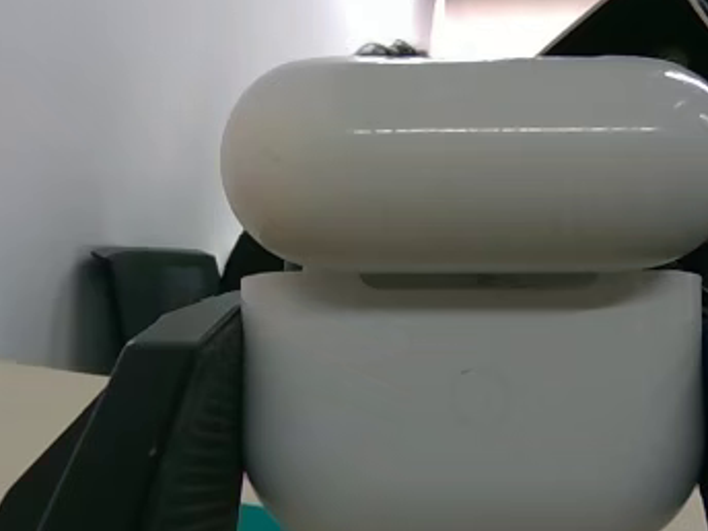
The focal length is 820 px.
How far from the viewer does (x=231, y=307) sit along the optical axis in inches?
3.54

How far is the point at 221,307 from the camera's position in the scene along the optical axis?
90mm

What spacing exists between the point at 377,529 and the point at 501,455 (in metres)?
0.016

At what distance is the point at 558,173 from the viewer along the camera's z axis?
0.247ft

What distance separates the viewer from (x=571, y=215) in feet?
0.250

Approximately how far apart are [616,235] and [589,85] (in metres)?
0.015

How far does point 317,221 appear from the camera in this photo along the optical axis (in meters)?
0.080

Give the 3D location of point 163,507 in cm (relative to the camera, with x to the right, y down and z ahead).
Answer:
(-1.5, 1.9, 6.5)

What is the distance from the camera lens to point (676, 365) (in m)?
0.083

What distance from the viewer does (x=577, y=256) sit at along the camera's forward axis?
7.9 cm

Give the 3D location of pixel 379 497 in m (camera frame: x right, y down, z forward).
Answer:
(0.003, 0.025, 0.087)

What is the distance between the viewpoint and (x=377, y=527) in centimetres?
8.8
